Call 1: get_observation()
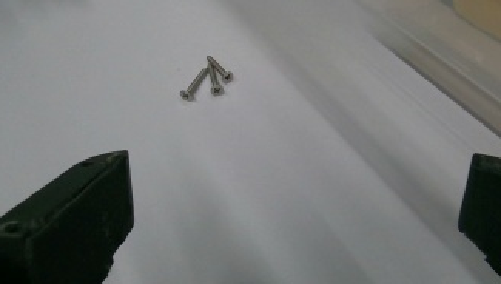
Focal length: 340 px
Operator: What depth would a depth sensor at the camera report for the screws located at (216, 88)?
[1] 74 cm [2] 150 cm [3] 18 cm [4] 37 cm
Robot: 3
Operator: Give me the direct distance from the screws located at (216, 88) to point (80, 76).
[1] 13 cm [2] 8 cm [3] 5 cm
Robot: 2
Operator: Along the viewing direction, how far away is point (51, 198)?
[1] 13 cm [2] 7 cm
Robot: 2
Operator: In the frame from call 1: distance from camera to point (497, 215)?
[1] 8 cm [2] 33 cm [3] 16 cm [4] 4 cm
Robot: 1
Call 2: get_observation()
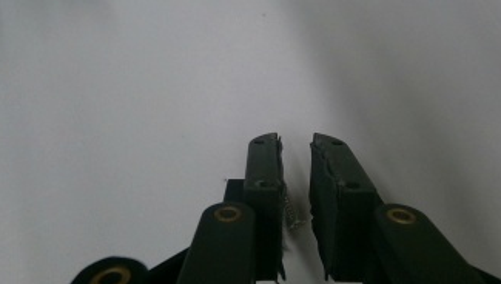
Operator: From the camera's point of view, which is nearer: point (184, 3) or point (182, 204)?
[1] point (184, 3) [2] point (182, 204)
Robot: 2
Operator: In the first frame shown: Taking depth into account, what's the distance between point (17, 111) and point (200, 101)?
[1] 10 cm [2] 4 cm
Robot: 1
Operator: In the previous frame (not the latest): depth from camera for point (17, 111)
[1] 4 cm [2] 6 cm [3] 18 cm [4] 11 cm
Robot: 3
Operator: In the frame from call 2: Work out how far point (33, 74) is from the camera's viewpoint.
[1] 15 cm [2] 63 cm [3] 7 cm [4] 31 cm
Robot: 1
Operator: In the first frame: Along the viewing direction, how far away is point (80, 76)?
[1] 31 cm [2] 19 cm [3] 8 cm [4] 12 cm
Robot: 2
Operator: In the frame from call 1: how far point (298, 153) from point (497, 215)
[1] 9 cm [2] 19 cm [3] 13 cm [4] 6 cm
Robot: 1
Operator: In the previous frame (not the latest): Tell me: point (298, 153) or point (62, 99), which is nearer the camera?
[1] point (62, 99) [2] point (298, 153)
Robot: 2
